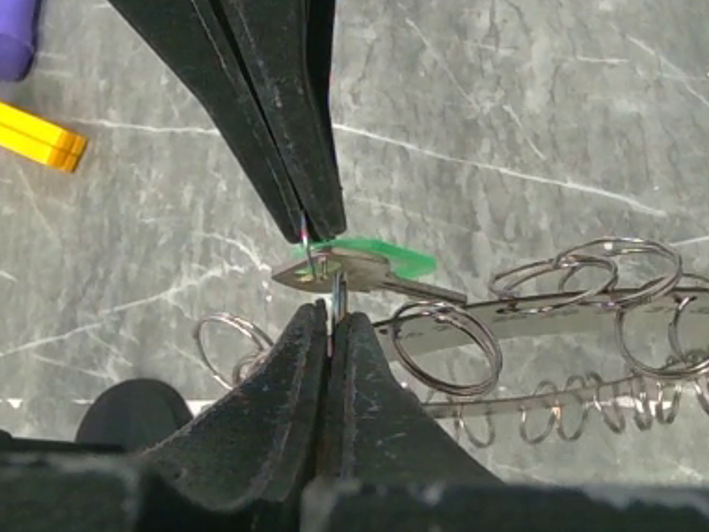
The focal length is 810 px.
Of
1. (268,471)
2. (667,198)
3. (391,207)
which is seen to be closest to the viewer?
(268,471)

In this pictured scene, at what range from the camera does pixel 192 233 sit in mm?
597

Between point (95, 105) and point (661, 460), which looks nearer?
point (661, 460)

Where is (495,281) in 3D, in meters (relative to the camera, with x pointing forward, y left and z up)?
(0.447, -0.079, -0.008)

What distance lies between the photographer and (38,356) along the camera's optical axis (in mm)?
658

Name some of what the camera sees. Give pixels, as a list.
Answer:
- green key (367,252)
- small split rings (600,276)

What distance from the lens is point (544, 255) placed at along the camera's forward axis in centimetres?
44.4

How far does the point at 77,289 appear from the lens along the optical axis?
653mm

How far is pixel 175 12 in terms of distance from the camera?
5.02 inches

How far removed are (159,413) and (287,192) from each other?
430mm

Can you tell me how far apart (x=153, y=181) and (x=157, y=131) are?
0.144 feet

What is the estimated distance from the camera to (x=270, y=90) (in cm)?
13.9

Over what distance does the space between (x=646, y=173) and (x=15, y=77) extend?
60.6 cm

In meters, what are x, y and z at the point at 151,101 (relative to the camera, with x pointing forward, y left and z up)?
(0.661, 0.167, 0.136)

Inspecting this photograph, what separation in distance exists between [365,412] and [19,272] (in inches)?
26.37

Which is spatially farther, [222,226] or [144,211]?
[144,211]

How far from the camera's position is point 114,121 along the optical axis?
68.1 centimetres

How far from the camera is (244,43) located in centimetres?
13.4
